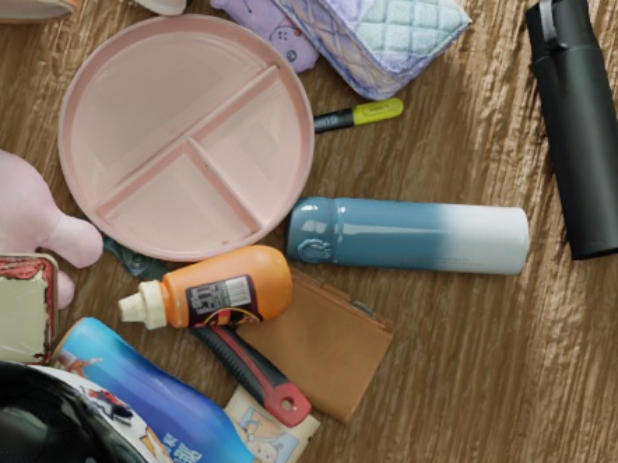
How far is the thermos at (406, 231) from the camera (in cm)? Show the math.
Opposite edges: (286, 228), (529, 242)
Physical size across the view ≈ 22.2 cm
Size in pixels = √((529 - 286)² + (242 - 228)²) = 243 px
Focal length ≈ 1280 px
Depth = focal length · physical size / size in pixels = 1280 · 22.2 / 243 = 116.9 cm
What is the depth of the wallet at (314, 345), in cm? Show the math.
Opposite edges: (245, 325), (348, 421)
Physical size across the view ≈ 12.8 cm
Size in pixels = √((348 - 245)² + (421 - 325)²) = 141 px
Depth = focal length · physical size / size in pixels = 1280 · 12.8 / 141 = 116.2 cm
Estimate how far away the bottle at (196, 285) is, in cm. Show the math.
Opposite edges: (118, 305), (293, 286)
Physical size across the view ≈ 15.2 cm
Size in pixels = √((293 - 118)² + (305 - 286)²) = 176 px
Depth = focal length · physical size / size in pixels = 1280 · 15.2 / 176 = 110.5 cm
